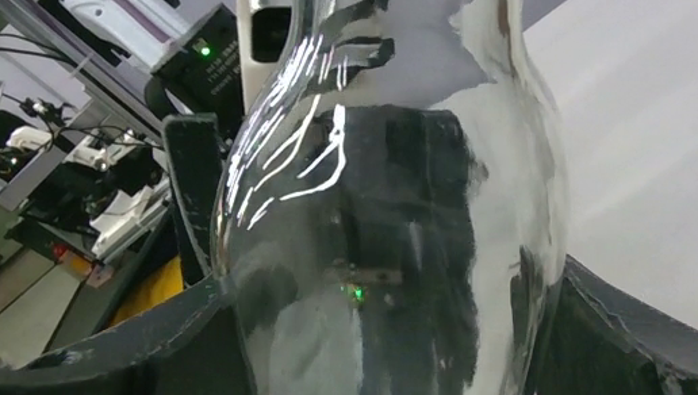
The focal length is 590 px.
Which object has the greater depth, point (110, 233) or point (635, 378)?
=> Point (110, 233).
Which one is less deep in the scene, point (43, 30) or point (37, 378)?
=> Point (37, 378).
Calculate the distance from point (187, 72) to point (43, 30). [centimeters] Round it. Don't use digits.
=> Fifty-six centimetres.
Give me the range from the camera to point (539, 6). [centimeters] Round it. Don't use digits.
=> Eighty centimetres.
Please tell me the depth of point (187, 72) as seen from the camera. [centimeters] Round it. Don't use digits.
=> Thirty-one centimetres.
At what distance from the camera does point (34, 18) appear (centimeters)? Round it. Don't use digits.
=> Seventy-six centimetres.
